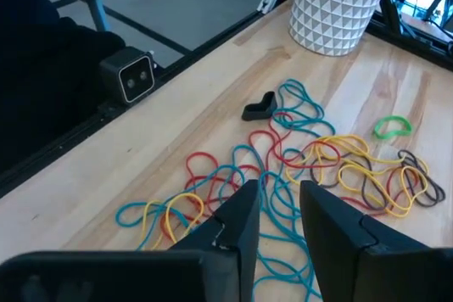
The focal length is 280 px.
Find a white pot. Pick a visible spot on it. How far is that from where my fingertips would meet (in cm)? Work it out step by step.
Where the fingertips would meet: pixel (286, 194), depth ≈ 10.9 cm
White pot: pixel (330, 19), depth ≈ 41.4 cm
Forward = object depth − fingertip depth = 41.4 − 10.9 = 30.5 cm
Right of the fingertips ≈ 9.5 cm
Down from the fingertips ≈ -21.2 cm
Distance = √(forward² + right² + down²) = √(30.5² + 9.5² + (-21.2)²) = 38.3 cm
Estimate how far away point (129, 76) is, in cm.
28.6
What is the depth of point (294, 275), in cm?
23.3
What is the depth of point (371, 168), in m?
0.326
